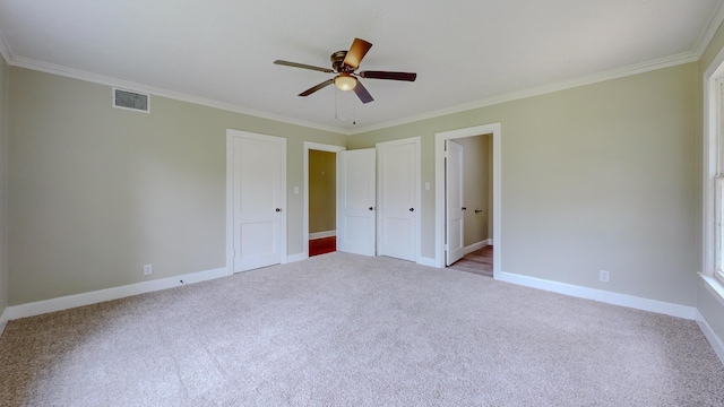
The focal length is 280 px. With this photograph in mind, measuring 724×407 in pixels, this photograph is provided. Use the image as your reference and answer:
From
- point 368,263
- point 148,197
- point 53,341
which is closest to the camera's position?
point 53,341

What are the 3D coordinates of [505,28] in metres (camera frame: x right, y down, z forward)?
(1.10, -1.35, 2.15)

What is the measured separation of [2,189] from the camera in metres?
2.50

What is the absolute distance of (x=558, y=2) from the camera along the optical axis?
186 centimetres

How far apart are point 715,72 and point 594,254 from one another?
1.82 m

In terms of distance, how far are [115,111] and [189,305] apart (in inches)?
90.9

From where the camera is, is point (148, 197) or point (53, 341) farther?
point (148, 197)

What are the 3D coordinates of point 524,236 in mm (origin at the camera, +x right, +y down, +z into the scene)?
(2055, 422, 3529)

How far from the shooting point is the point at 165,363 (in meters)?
1.94

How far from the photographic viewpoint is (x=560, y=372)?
1828mm

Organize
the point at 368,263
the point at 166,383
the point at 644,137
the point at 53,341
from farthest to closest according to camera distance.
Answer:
1. the point at 368,263
2. the point at 644,137
3. the point at 53,341
4. the point at 166,383

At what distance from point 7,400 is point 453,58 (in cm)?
392

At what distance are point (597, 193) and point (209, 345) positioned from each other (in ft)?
13.2

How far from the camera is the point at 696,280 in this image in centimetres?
254

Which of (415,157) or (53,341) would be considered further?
(415,157)

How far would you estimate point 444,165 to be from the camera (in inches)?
171

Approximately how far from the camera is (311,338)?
2.26 m

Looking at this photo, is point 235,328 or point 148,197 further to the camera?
point 148,197

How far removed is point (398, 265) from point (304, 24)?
3.51m

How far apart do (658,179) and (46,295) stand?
241 inches

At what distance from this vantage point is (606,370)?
185 cm

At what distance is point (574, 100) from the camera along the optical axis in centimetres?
313

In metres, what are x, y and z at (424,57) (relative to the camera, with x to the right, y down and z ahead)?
(0.58, -1.35, 2.57)
